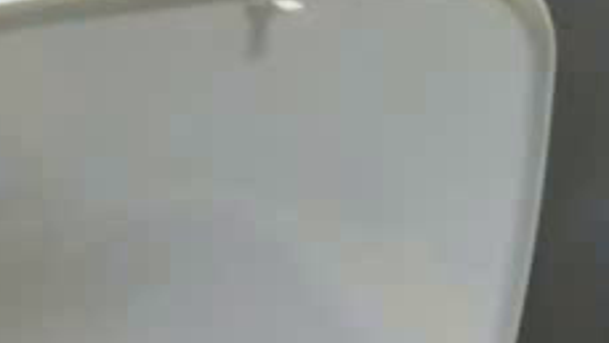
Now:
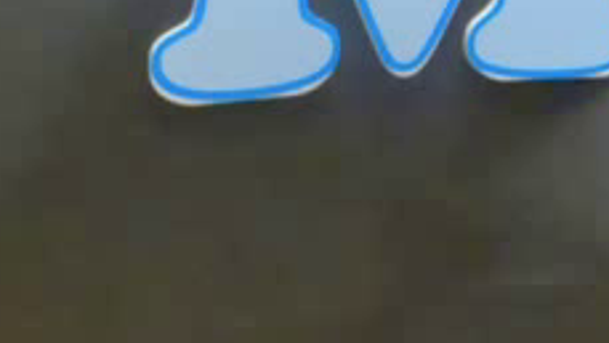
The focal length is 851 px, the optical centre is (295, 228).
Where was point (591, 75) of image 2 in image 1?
hidden
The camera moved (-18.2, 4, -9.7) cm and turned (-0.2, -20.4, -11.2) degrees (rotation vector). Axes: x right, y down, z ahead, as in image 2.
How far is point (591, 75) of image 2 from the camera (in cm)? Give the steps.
In image 1: hidden, so can't triangulate
Depth by eye ≈ 56.7 cm
